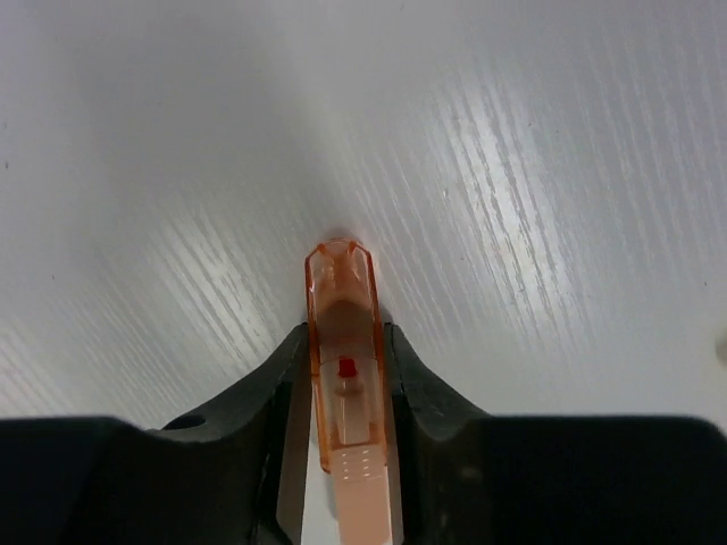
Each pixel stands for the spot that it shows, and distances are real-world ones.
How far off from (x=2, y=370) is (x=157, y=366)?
52 millimetres

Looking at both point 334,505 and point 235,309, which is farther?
point 334,505

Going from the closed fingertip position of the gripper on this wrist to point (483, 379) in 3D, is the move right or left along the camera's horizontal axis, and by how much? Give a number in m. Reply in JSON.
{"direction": "right", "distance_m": 0.046}

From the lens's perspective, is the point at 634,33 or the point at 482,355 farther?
the point at 482,355

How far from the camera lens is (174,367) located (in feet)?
0.494

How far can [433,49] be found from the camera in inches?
4.65

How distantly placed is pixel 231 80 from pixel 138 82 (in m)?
0.025

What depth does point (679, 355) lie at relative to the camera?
15.3 centimetres

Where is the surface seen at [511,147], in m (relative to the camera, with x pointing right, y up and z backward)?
(0.042, 0.037, -0.127)

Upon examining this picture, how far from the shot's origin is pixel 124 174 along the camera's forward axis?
12.8cm

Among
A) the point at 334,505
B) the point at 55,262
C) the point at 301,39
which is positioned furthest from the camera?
the point at 334,505

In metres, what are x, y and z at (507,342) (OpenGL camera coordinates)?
(0.047, -0.022, -0.150)

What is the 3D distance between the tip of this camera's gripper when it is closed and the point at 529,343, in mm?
60

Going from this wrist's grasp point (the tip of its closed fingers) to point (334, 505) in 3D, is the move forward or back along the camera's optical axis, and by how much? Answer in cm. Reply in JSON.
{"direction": "forward", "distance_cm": 2.5}

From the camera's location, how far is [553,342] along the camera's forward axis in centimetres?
15.0

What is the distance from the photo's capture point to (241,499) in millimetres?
61

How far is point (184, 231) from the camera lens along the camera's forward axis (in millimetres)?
134

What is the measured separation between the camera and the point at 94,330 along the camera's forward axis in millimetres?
145

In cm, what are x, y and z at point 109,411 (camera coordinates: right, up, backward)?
(-9.0, -4.8, -15.6)

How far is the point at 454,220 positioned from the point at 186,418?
92mm

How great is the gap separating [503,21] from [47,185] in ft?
0.443

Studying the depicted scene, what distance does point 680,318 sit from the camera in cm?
14.8

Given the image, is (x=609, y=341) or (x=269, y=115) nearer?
(x=269, y=115)

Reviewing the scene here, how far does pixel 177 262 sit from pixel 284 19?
0.076 m

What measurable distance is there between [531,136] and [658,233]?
52 mm

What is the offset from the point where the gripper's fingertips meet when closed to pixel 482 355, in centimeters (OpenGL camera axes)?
(4.4, -0.8, -0.2)

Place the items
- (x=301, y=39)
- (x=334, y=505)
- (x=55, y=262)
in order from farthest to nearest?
(x=334, y=505) → (x=55, y=262) → (x=301, y=39)
